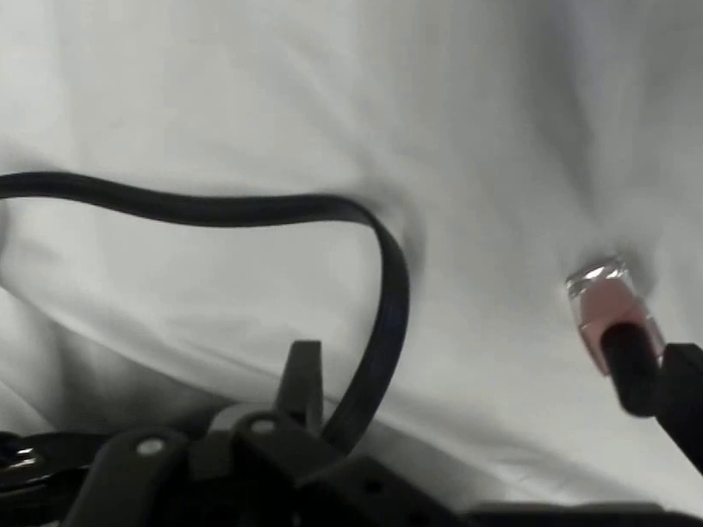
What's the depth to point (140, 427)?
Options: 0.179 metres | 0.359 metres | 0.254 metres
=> 0.359 metres
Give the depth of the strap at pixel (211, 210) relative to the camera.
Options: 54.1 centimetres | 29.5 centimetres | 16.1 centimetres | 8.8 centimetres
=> 29.5 centimetres
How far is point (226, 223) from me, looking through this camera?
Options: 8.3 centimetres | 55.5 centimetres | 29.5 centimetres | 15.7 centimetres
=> 29.5 centimetres
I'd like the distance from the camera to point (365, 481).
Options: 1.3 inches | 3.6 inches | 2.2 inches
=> 3.6 inches
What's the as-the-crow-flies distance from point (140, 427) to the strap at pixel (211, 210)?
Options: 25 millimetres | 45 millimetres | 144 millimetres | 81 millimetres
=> 144 millimetres
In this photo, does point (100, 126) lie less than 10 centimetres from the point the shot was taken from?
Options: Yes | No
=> No
